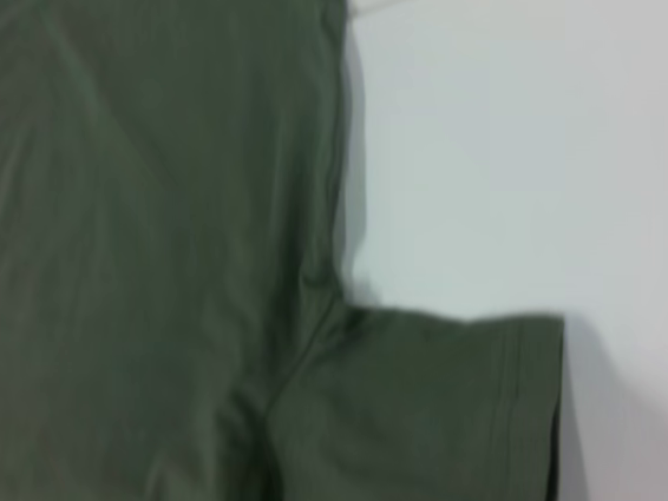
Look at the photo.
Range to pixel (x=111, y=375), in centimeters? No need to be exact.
That's 34cm.
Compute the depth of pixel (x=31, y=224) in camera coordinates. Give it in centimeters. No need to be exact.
The camera is 41cm from pixel (x=31, y=224).
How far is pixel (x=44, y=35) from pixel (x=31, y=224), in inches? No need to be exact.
About 6in, straight-line.
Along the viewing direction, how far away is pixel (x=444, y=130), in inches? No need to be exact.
Its depth is about 12in.
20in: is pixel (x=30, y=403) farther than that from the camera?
No.
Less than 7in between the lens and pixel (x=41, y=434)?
No.
